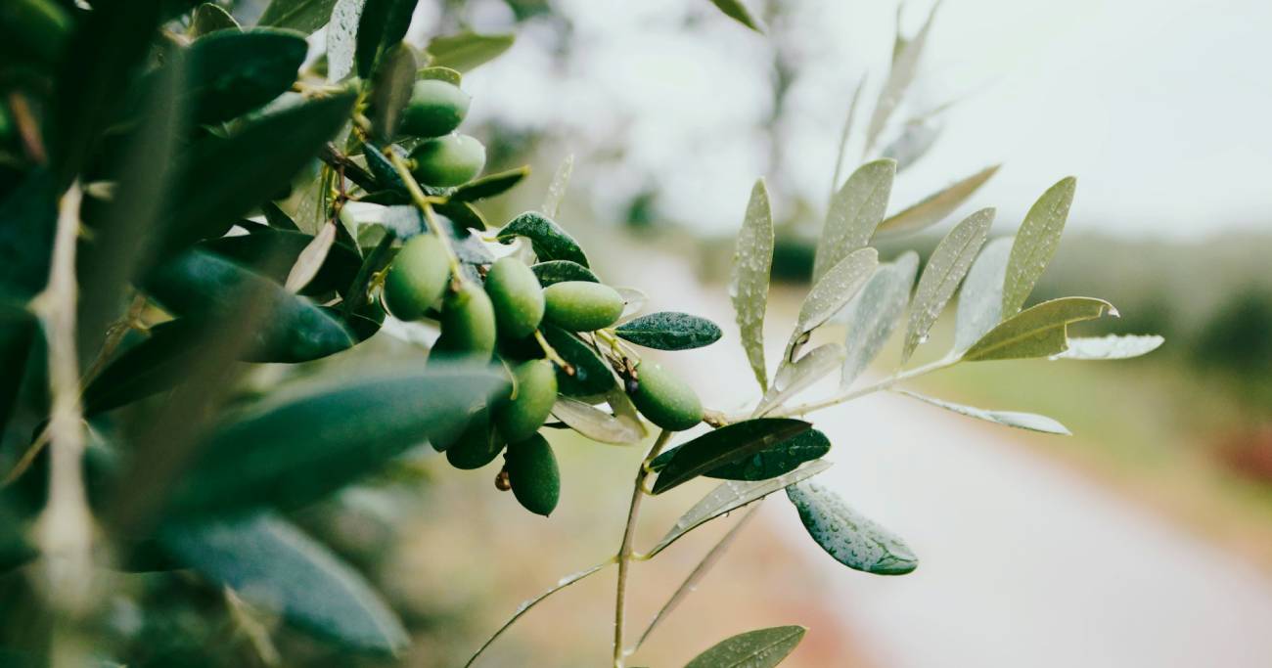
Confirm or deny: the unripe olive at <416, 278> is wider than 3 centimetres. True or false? False.
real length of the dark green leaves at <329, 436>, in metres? Approx. 0.055 metres.
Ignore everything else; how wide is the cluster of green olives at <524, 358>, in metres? Approx. 0.060 metres.
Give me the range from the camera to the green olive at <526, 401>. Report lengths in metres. Approx. 0.243 metres.
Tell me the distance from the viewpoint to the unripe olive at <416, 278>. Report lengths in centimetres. Approx. 23.0 centimetres.
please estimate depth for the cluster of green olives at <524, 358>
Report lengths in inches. Approx. 10.5 inches.
